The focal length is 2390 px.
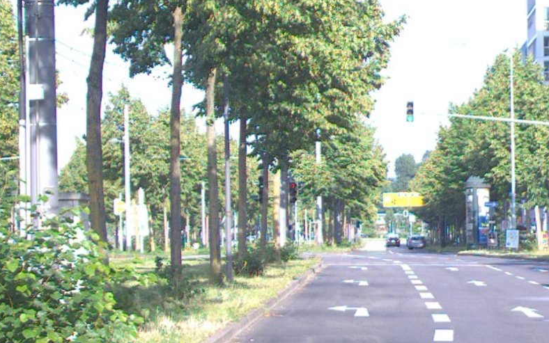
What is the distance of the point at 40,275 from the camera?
19.0 metres

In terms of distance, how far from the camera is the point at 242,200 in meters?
49.6

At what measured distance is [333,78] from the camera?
4946 centimetres

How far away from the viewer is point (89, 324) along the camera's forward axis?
19332 mm
